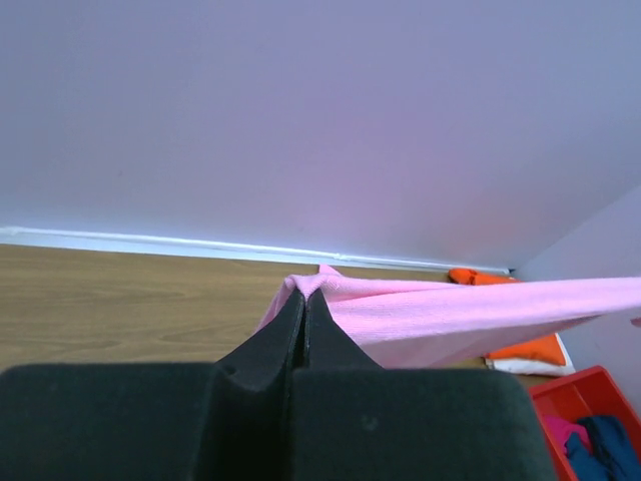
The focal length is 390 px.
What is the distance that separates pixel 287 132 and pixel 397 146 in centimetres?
17.4

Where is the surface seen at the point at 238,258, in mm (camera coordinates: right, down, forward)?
(-149, 23, 696)

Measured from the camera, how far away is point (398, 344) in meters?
0.176

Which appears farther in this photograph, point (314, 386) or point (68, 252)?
point (68, 252)

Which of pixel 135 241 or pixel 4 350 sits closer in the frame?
pixel 4 350

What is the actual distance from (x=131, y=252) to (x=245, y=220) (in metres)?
0.186

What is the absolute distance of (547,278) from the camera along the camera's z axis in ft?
3.282

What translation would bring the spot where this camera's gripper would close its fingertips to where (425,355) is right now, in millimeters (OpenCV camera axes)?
(58, 37, 50)

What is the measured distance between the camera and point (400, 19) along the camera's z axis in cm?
43.7

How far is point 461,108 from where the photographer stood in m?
0.566

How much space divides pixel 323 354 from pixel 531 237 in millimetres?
995

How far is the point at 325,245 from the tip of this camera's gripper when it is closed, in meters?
0.627

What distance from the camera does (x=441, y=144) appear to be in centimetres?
61.7

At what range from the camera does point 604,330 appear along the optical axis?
87.1 cm

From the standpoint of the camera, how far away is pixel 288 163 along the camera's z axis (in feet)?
1.912

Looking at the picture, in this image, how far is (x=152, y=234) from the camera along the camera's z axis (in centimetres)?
64.4

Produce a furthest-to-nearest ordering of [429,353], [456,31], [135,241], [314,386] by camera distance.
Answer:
[135,241] → [456,31] → [429,353] → [314,386]

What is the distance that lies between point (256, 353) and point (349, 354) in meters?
0.020

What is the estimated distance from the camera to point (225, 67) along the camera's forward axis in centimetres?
44.1

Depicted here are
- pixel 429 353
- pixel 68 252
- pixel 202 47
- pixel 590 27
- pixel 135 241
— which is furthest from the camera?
pixel 135 241

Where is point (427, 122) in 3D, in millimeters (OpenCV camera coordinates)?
(153, -180, 573)

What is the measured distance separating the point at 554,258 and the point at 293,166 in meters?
0.762

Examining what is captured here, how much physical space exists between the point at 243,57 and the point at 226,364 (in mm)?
434

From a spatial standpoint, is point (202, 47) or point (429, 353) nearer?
point (429, 353)

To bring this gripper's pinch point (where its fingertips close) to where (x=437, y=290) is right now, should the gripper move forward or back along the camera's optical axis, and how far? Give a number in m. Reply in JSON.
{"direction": "forward", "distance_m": 0.034}

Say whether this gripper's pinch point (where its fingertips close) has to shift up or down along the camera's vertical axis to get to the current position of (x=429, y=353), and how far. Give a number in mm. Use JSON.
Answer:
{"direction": "down", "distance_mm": 36}

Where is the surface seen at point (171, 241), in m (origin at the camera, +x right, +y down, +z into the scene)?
(-0.253, -0.007, 0.655)
